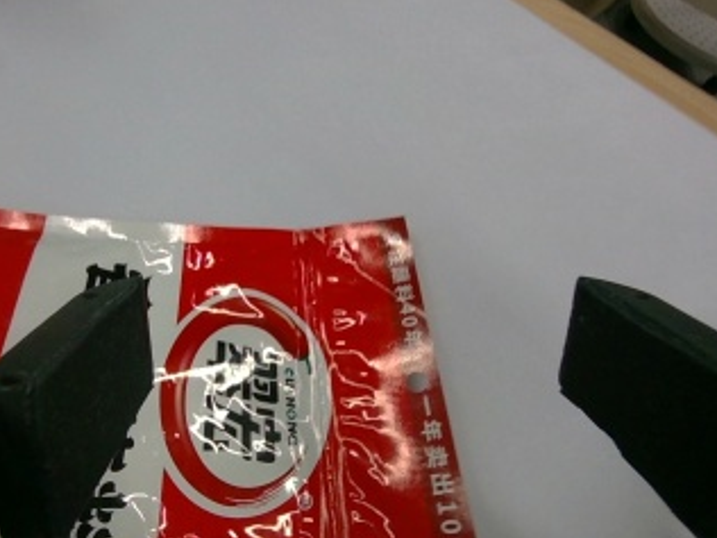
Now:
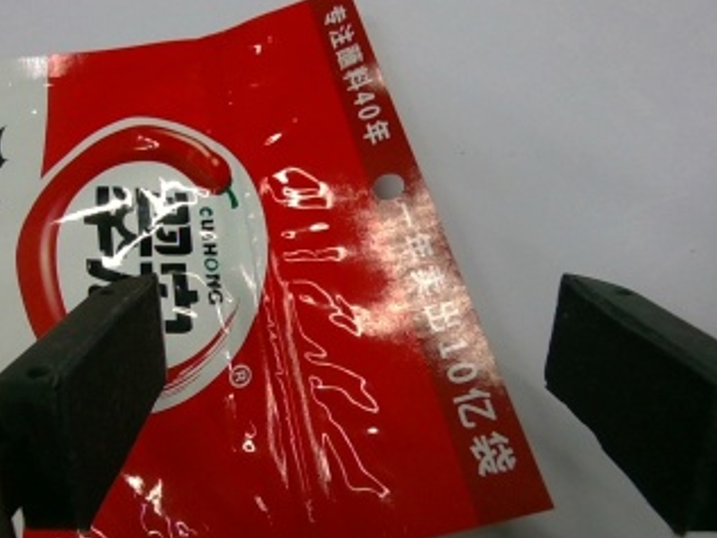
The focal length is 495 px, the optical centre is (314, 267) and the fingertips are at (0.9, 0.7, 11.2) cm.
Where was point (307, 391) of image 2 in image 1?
[349, 521]
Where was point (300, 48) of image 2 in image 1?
[367, 258]
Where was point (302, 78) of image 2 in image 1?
[366, 282]
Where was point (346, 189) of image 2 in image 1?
[388, 377]
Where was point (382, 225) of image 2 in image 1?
[409, 409]
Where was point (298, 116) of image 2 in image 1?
[360, 311]
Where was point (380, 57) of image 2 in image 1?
[421, 280]
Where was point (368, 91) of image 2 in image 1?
[411, 305]
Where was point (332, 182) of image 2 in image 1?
[379, 370]
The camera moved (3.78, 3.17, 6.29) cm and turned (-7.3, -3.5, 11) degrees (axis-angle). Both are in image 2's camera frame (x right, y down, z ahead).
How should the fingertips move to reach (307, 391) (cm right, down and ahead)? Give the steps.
Same point in image 1: (349, 521)
Lens distortion: small
Corrected for the turn = (349, 521) rotated by (7.3, 3.5, -11) degrees = (417, 435)
Parallax in x = 417 - 307 = 110 px
Pixels from centre = 417 - 314 = 103 px
Depth = (focal length * move right - pixels from centre * move ahead) / parallax = (495 * 3.78 - 103 * 6.29) / 110 = (1871.1 - 647.87) / 110 = 1223.23 / 110 = 11.1 cm
Right of the camera = (x - centre x) * depth / focal length = (307 - 314) * 11.1 / 495 = -0.2 cm
Down from the camera = (y - centre y) * depth / focal length = (391 - 267) * 11.1 / 495 = 2.8 cm
From the fingertips = (right, down, depth) - fingertips = (-0.2, 2.8, 11.1) - (0.9, 0.7, 11.2) = (-1.1, 2.1, -0.1) cm
Between the fingers? no
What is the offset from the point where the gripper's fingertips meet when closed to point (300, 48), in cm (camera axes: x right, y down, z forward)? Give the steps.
Same point in image 1: (367, 258)
Lens distortion: small
Corrected for the turn = (367, 258) rotated by (7.3, 3.5, -11) degrees = (390, 181)
Parallax in y = 181 - 48 = 133 px
Pixels from centre = 181 - 267 = -86 px
Depth = (focal length * move down - pixels from centre * move ahead) / parallax = (495 * 3.17 - (-86) * 6.29) / 133 = (1569.15 - (-540.94)) / 133 = 2110.09 / 133 = 15.9 cm
Right of the camera = (x - centre x) * depth / focal length = (300 - 314) * 15.9 / 495 = -0.4 cm
Down from the camera = (y - centre y) * depth / focal length = (48 - 267) * 15.9 / 495 = -7.0 cm
From the fingertips = (right, down, depth) - fingertips = (-0.4, -7.0, 15.9) - (0.9, 0.7, 11.2) = (-1.3, -7.7, 4.7) cm
Between the fingers? no
